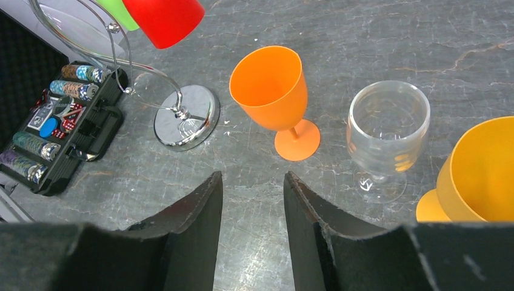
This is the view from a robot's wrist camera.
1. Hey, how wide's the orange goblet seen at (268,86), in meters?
0.072m.
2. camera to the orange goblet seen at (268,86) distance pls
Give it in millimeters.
341mm.
